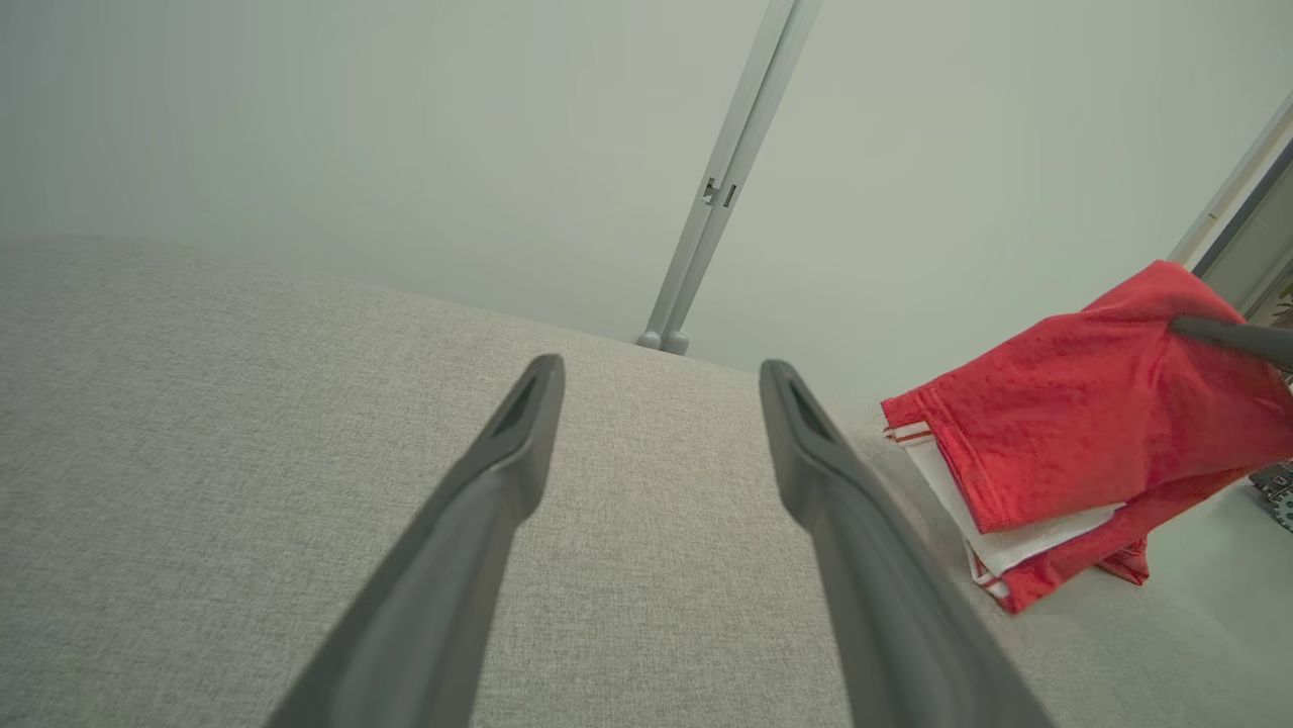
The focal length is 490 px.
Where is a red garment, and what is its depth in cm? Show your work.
Location: (1106, 413)
Edges: (1044, 320), (1151, 528)
Size in pixels = √((1151 - 1044)² + (528 - 320)²) = 234 px
Physical size ≈ 14.6 cm
Depth = focal length · physical size / size in pixels = 490 · 14.6 / 234 = 30.6 cm
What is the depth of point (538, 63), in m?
0.581
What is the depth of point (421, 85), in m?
0.570
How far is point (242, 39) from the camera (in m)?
0.514
